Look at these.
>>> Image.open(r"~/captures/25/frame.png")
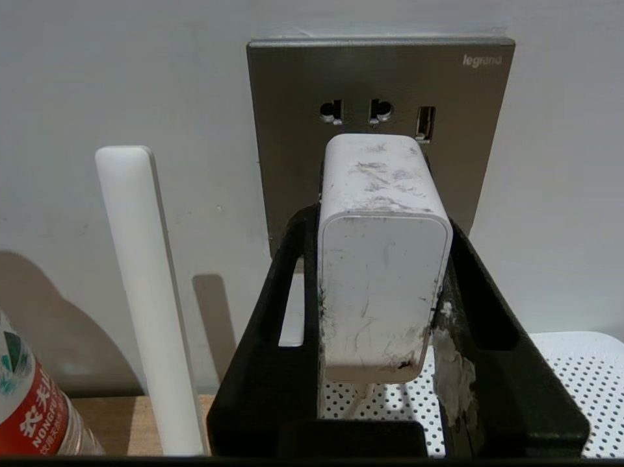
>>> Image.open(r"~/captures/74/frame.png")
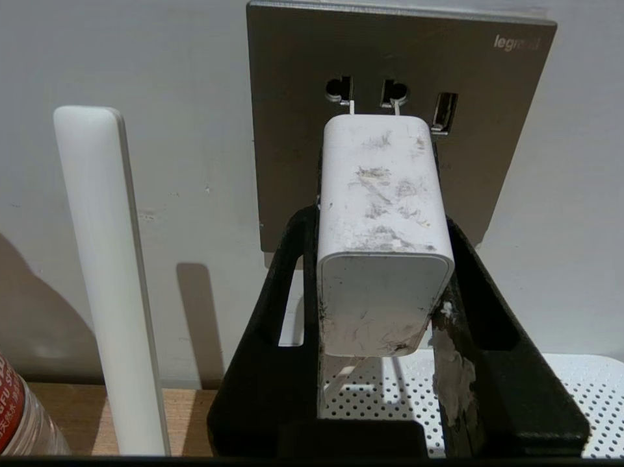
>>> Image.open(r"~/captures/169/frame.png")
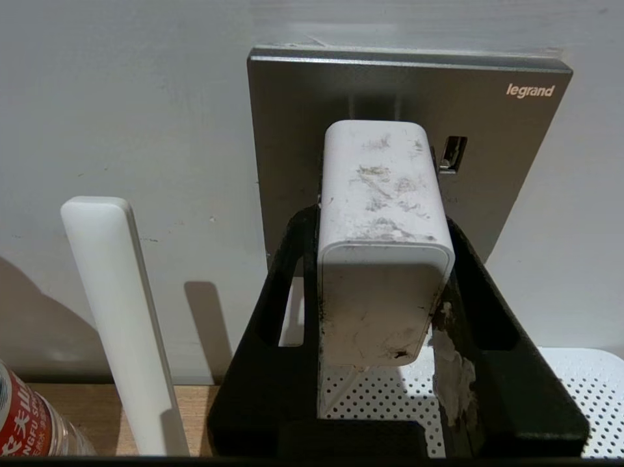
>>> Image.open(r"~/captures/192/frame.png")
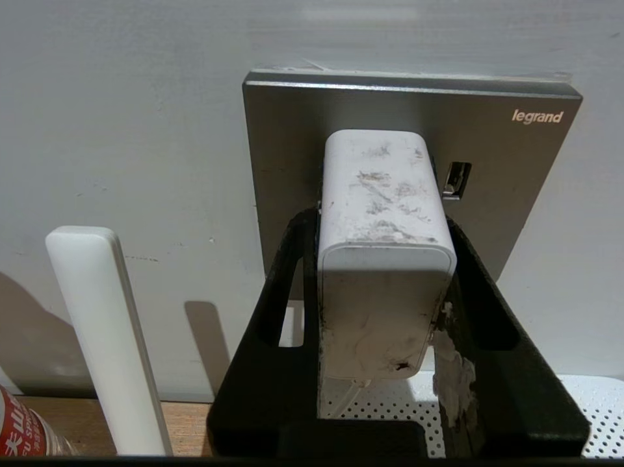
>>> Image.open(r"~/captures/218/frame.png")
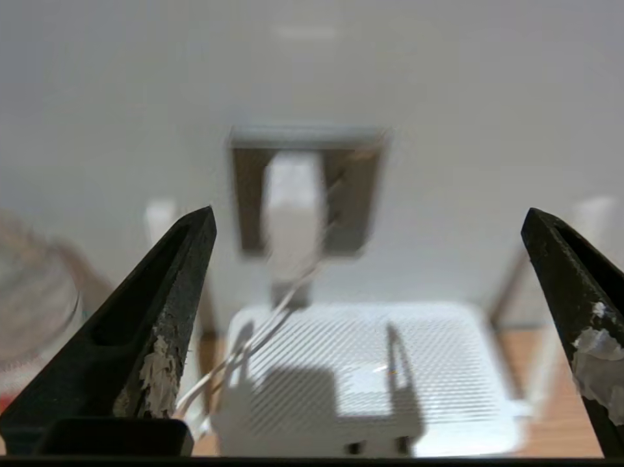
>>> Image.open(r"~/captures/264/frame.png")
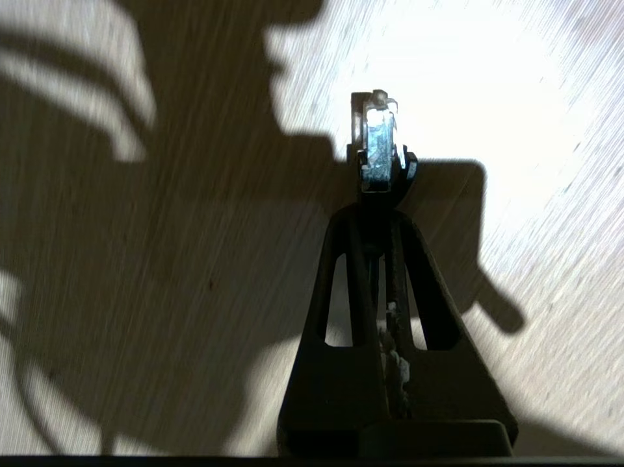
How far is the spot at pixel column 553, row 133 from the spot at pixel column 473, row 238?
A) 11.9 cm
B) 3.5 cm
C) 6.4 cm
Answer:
B) 3.5 cm
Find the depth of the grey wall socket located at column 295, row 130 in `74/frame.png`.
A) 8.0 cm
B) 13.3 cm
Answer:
B) 13.3 cm
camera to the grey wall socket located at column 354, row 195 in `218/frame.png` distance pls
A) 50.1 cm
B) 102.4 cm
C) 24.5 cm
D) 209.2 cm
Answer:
C) 24.5 cm
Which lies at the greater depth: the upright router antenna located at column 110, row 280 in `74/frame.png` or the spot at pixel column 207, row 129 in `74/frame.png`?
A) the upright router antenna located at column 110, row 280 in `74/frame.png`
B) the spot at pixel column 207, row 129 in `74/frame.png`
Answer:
B) the spot at pixel column 207, row 129 in `74/frame.png`
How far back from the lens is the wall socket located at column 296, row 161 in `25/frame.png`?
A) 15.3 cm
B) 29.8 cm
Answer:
A) 15.3 cm
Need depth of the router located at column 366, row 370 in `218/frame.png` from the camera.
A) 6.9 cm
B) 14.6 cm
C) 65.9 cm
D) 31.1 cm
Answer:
D) 31.1 cm
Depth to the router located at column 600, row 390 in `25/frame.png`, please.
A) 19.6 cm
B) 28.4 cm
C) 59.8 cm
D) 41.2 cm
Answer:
A) 19.6 cm
